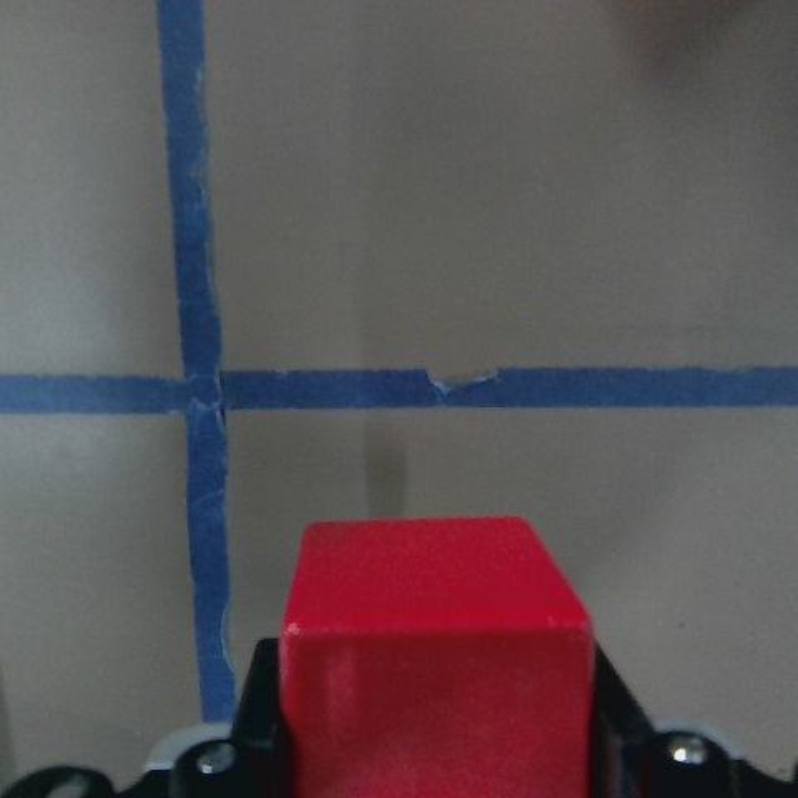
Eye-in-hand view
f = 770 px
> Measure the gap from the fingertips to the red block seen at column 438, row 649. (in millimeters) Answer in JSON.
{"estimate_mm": 46}
